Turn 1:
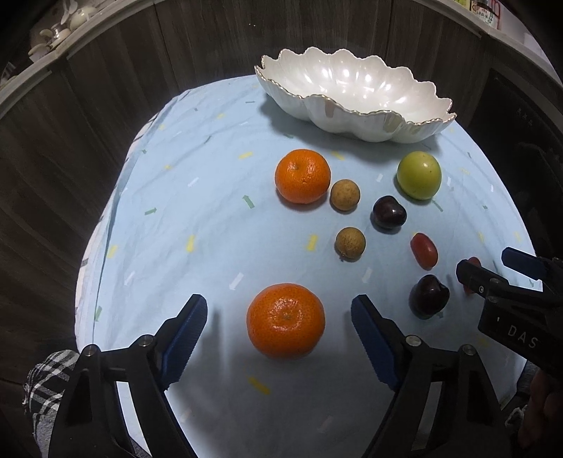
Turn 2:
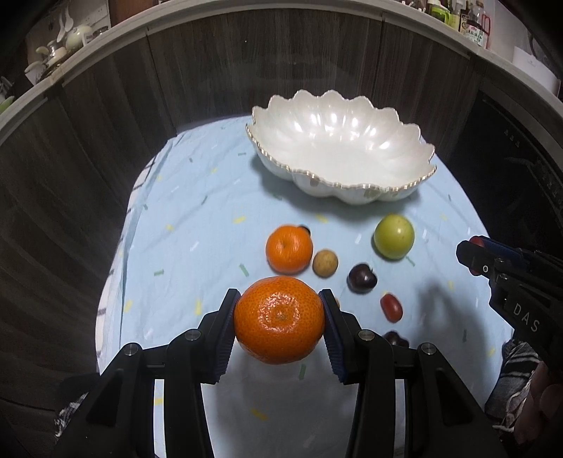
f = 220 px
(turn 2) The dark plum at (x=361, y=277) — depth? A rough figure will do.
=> about 20 cm
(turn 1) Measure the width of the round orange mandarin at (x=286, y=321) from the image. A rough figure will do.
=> about 4 cm
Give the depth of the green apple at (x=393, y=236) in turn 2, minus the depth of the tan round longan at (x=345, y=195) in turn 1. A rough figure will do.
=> 4 cm
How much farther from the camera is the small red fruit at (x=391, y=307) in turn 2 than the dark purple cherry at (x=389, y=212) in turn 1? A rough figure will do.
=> 3 cm
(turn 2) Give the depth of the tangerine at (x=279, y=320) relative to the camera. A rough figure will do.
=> about 9 cm
